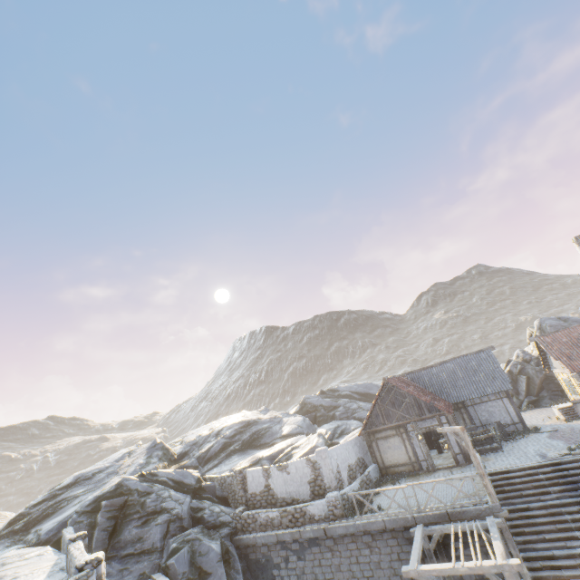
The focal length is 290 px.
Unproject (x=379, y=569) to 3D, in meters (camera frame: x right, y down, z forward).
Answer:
(4.05, 12.70, 13.17)

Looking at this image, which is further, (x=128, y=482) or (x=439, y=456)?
(x=439, y=456)

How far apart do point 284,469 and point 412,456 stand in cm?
840

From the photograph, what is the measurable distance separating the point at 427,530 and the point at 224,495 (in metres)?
13.4

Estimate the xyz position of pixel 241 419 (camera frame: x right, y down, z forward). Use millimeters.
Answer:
(-5580, 14862, 33375)

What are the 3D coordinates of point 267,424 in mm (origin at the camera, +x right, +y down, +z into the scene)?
(-2462, 14923, 32156)

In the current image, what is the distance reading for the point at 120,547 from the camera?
1588cm

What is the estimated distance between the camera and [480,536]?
1195cm

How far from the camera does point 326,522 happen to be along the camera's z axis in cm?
1498

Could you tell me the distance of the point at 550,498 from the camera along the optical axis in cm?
1317

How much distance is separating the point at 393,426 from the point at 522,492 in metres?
7.09

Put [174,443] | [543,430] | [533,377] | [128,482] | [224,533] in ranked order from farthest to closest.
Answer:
[174,443]
[533,377]
[543,430]
[128,482]
[224,533]

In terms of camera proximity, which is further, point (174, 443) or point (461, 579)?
point (174, 443)

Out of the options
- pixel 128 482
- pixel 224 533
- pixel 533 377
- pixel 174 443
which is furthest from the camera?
pixel 174 443

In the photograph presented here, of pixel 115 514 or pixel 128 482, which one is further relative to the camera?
pixel 128 482

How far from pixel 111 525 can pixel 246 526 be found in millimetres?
7593

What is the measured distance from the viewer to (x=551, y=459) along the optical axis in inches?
575

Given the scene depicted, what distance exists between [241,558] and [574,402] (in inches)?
965

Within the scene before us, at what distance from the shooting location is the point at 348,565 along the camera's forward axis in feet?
45.2

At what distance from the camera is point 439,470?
17.8 m

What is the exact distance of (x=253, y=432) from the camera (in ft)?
98.8

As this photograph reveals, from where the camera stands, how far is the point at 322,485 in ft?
53.7

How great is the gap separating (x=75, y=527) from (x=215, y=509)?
7973mm
